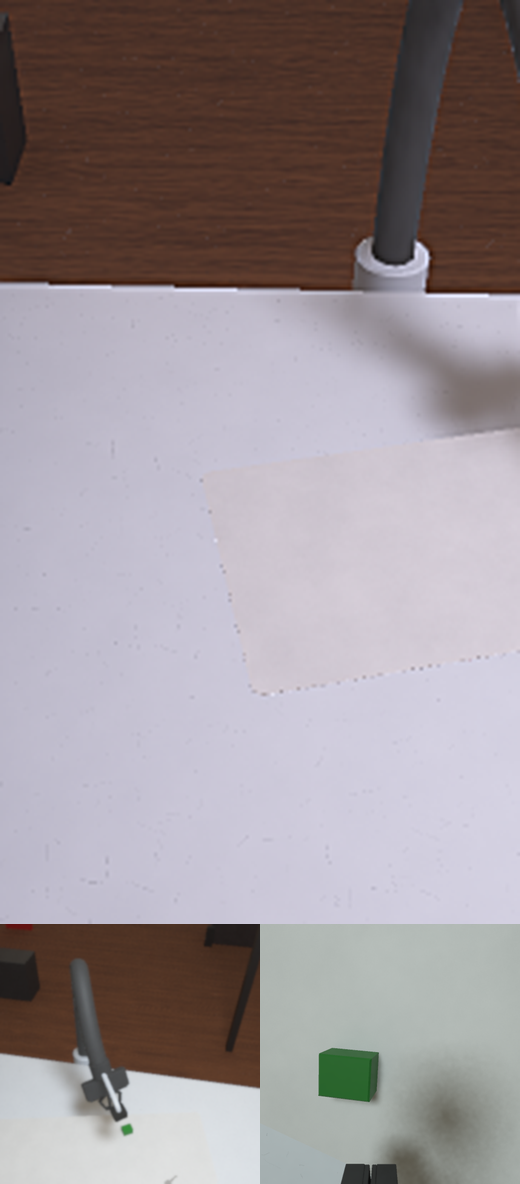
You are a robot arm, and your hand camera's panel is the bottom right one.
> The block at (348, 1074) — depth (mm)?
154 mm
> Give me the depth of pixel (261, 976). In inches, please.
6.9 in
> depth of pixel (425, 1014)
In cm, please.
16.3 cm
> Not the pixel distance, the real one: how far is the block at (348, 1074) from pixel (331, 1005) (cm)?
5.1 cm
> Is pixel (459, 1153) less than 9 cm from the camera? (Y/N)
N
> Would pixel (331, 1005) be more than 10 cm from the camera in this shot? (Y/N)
Y
